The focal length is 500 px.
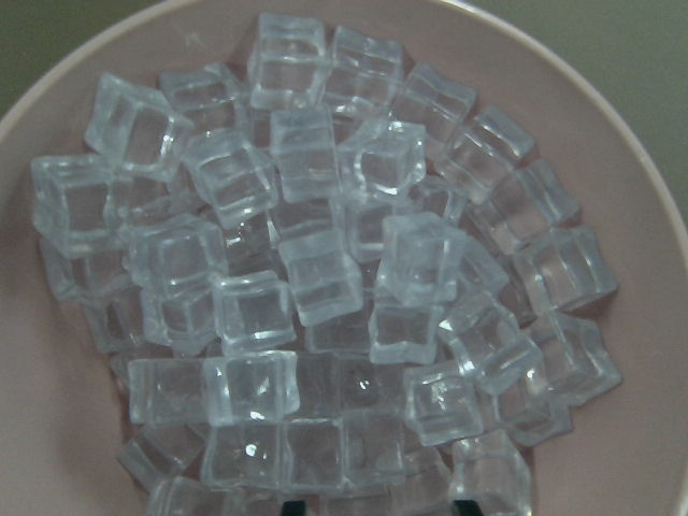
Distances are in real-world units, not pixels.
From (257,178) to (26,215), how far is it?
0.224ft

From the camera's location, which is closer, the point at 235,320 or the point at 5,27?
the point at 235,320

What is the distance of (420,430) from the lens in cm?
17.0

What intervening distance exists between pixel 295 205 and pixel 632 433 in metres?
0.134

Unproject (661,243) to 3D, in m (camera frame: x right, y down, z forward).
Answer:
(0.099, -0.005, 0.155)

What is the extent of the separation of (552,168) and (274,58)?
99 mm

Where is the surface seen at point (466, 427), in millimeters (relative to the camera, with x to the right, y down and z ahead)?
(42, 58, 173)

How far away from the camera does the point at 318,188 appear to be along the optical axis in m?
0.168

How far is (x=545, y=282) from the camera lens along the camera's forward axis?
174mm

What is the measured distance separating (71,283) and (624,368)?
0.183 m

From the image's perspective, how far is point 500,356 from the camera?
0.567 feet

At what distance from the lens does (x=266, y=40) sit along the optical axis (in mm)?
156

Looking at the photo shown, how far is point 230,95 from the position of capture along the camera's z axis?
160mm

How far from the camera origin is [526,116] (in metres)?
0.169

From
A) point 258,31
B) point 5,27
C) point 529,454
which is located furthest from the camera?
point 5,27

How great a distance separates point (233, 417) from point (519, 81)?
0.465 feet

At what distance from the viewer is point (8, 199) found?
0.139m

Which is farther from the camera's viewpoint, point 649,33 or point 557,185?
point 649,33

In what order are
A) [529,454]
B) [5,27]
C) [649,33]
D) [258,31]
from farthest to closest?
[649,33], [5,27], [529,454], [258,31]

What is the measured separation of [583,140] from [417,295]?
2.88 inches

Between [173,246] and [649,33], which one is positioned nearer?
[173,246]

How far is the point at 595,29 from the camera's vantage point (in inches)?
10.88

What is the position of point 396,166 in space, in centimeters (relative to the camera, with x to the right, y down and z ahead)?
(1.7, -3.2, 16.8)
